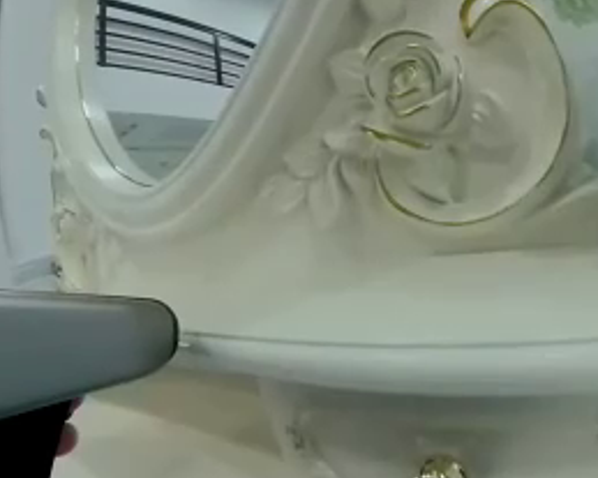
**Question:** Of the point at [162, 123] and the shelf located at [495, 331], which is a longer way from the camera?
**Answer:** The point at [162, 123]

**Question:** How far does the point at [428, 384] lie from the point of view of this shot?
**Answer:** 62 mm

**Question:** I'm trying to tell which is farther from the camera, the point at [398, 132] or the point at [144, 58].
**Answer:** The point at [144, 58]

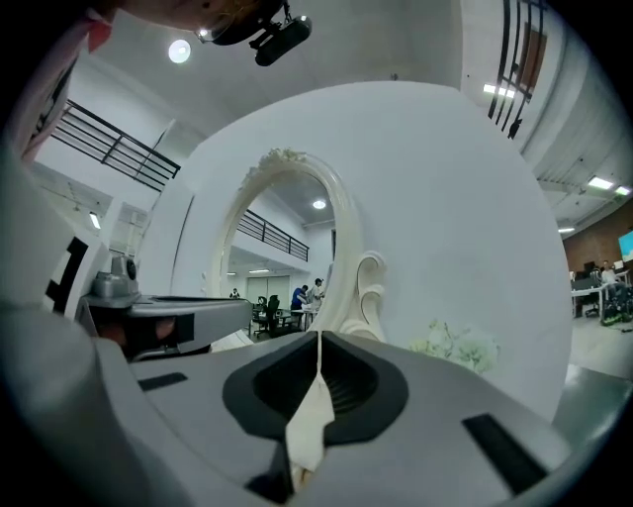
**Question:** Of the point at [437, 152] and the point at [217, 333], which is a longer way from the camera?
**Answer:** The point at [437, 152]

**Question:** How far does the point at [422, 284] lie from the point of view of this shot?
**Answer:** 242 mm

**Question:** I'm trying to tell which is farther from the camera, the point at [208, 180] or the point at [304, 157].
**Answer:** The point at [208, 180]

